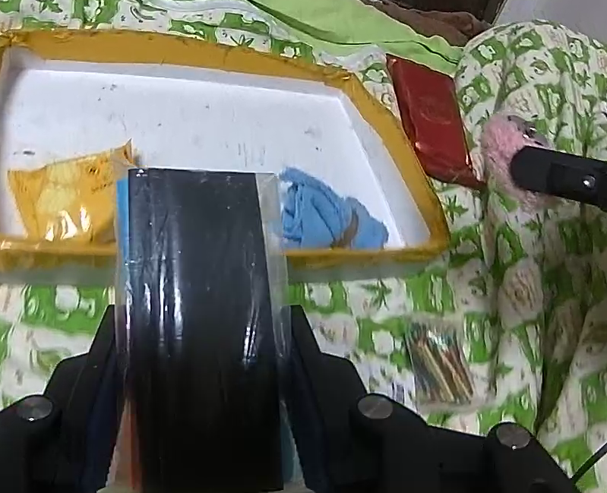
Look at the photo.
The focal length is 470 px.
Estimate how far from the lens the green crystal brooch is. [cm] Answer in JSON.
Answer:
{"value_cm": null}
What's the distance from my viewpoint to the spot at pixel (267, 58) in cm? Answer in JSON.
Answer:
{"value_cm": 35.5}
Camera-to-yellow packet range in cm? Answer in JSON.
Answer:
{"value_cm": 21.8}
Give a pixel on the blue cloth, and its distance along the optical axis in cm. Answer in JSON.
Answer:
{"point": [326, 213], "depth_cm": 28.5}
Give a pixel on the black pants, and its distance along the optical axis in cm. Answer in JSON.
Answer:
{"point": null, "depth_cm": null}
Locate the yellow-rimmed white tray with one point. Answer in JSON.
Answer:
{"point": [178, 50]}
